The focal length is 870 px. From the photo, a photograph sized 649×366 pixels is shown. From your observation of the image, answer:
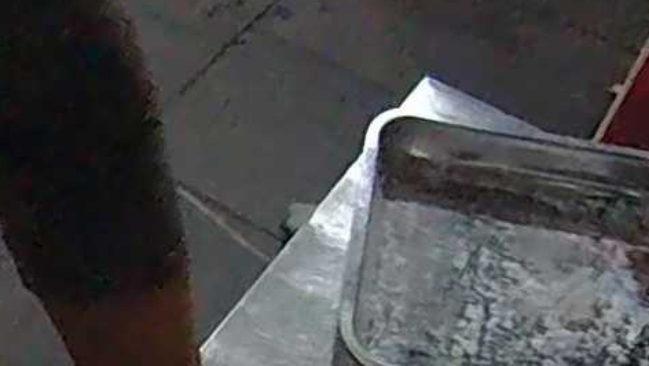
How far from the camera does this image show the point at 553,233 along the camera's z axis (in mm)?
727

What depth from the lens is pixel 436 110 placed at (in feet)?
2.48

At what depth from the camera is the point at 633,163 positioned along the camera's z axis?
2.450 feet

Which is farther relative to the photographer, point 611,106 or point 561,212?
point 611,106

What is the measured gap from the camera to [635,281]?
707mm

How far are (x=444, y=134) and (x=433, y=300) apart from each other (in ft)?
0.49

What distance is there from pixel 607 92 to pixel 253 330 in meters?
0.45

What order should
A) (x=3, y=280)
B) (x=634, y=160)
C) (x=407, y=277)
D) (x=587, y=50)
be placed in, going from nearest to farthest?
(x=3, y=280)
(x=407, y=277)
(x=634, y=160)
(x=587, y=50)

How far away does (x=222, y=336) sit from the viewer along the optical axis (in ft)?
2.11

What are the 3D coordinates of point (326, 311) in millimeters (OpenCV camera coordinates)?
(2, 98, 659)

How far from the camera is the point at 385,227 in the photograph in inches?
27.76

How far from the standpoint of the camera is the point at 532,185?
0.74 metres

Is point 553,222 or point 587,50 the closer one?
point 553,222

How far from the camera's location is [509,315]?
0.67m

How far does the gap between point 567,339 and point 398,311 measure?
0.13m

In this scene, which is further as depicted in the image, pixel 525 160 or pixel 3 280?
pixel 525 160

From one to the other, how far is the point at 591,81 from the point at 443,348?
35.8cm

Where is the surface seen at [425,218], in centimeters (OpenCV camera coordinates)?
(8.3, 2.9, 72.0)

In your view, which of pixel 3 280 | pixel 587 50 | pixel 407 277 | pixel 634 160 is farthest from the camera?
pixel 587 50

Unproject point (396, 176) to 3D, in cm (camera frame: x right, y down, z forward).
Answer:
(6.0, -0.5, 73.2)

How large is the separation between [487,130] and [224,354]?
0.30 meters

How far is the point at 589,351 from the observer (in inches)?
25.92

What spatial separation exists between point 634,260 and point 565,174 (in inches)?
3.60
